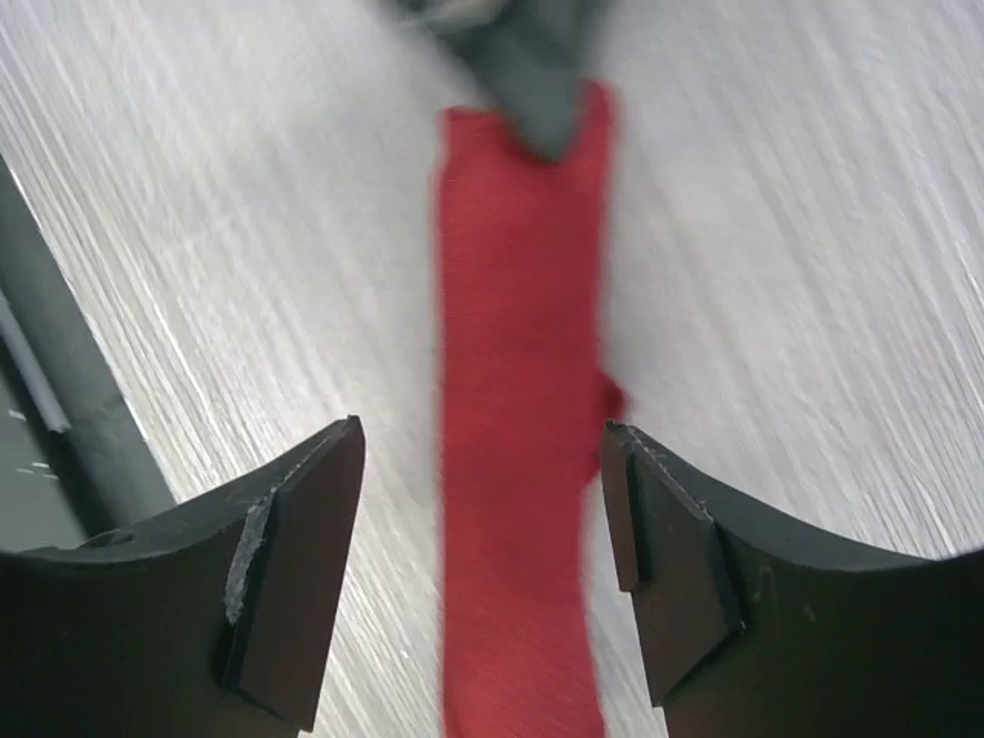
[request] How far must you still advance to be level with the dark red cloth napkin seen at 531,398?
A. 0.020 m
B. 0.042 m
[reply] B
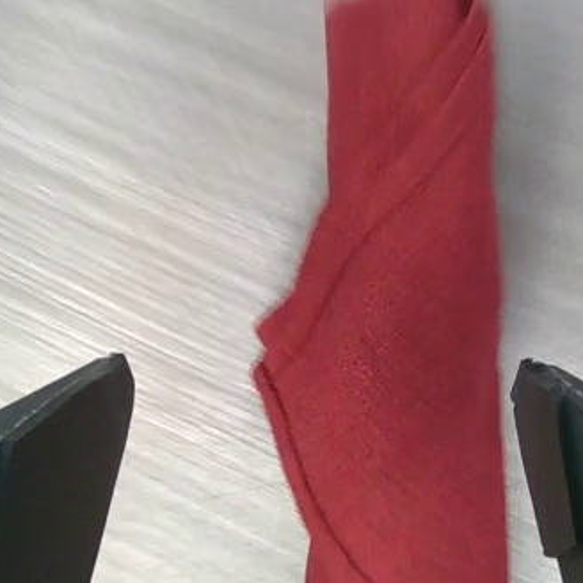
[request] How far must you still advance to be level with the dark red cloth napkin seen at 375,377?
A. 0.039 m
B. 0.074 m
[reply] A
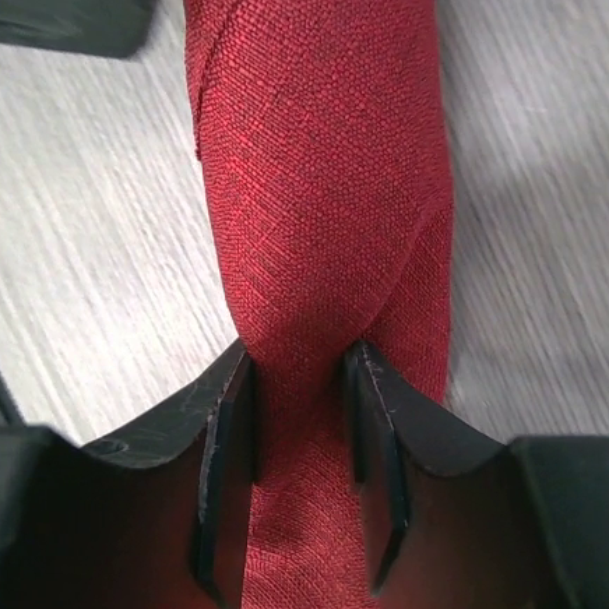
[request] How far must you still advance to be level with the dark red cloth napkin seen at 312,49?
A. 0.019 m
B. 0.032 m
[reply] A
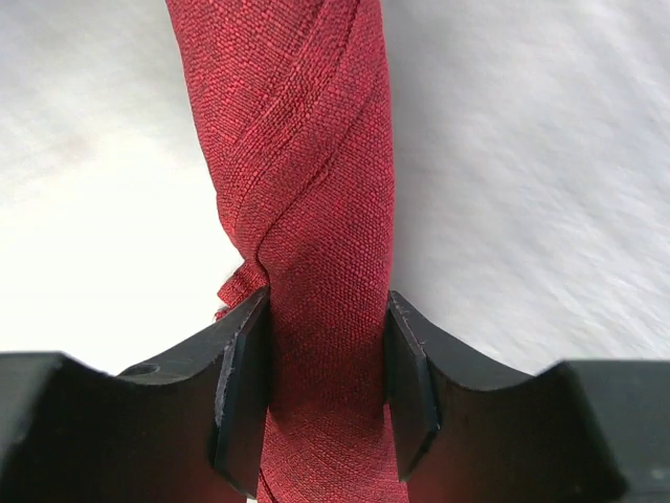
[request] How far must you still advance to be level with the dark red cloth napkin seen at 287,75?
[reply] 0.014 m
